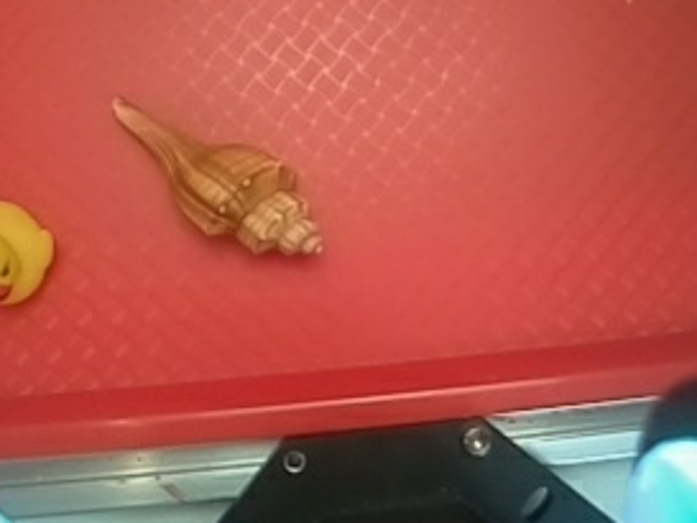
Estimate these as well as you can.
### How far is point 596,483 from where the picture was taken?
28.8 centimeters

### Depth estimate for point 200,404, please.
27.4 centimeters

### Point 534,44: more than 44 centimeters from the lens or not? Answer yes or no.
no

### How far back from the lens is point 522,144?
28.7 centimeters

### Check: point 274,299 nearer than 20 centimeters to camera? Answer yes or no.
no

